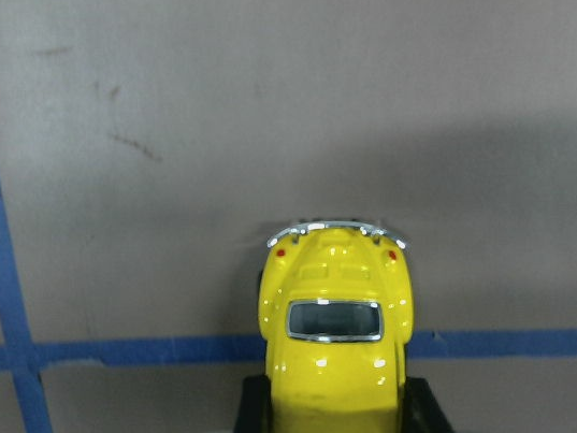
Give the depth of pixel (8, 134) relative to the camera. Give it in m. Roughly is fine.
Close to 0.16 meters.
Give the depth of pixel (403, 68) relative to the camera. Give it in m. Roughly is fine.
Close to 0.14 meters.
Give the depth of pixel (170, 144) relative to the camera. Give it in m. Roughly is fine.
Close to 0.15 meters.
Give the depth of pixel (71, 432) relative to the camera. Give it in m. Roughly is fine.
Close to 0.18 meters.
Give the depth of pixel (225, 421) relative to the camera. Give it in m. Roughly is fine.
Close to 0.17 meters.
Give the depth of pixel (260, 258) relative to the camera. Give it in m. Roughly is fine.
Close to 0.16 meters.
